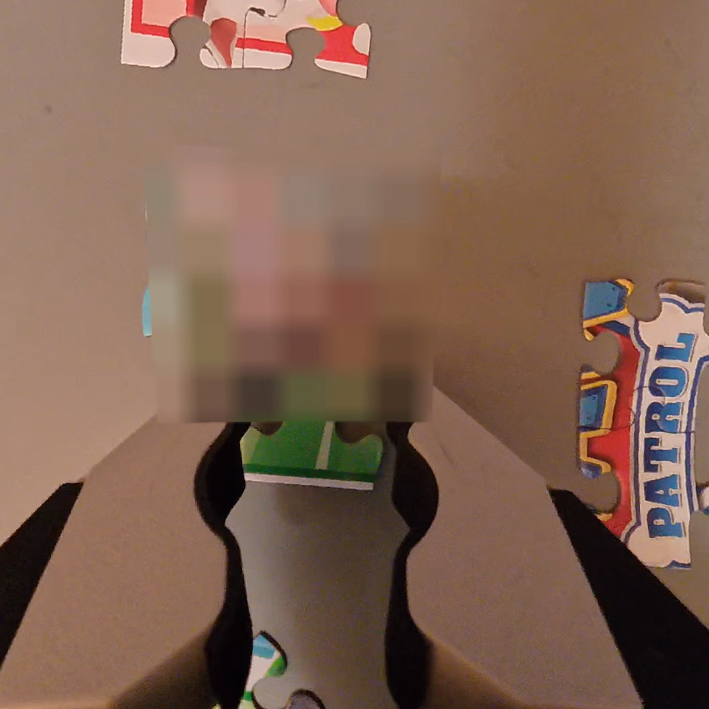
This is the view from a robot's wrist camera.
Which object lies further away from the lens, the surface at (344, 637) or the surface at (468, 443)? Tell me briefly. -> The surface at (344, 637), it's more distant.
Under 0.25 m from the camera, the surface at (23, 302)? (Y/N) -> Y
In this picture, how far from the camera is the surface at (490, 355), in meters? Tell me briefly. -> 0.164 m or so.
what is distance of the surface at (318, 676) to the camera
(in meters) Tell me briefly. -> Roughly 0.154 m.
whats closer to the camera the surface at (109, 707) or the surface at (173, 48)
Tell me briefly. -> I'd say the surface at (109, 707).
